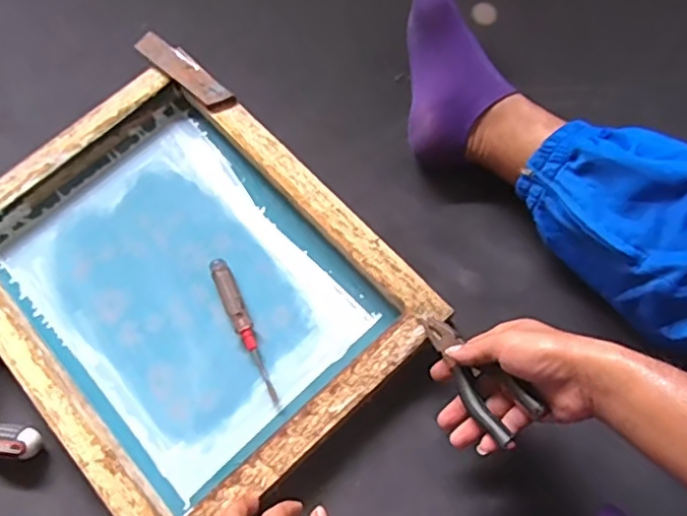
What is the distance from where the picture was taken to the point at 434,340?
59.5 cm

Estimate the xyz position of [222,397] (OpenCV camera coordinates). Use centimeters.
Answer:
(-12.7, 14.7, 64.7)

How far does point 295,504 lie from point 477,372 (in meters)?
0.202

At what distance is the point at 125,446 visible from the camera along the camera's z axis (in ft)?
2.063

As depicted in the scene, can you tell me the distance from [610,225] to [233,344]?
39.9 cm

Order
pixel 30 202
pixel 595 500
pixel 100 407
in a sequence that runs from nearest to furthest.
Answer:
pixel 595 500
pixel 100 407
pixel 30 202

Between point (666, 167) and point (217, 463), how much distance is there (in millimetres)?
507

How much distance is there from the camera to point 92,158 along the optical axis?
28.93 inches

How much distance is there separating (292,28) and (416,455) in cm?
57.3

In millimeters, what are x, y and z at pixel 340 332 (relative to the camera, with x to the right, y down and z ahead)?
(-4, 80, 656)

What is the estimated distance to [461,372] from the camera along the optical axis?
0.559 metres

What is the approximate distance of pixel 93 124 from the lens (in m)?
0.729

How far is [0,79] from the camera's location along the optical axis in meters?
0.820

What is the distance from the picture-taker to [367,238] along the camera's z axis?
0.660 metres

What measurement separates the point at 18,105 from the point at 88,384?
1.313 feet

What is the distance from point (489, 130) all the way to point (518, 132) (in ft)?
0.101

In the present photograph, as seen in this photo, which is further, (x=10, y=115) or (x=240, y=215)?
(x=10, y=115)

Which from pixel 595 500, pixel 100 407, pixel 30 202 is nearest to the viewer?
pixel 595 500

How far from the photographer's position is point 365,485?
1.973 ft

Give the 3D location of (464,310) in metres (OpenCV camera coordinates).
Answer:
(0.128, 0.056, 0.650)

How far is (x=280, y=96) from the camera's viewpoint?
78.5 centimetres

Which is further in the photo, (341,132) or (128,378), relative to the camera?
(341,132)

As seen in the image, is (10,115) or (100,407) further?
(10,115)
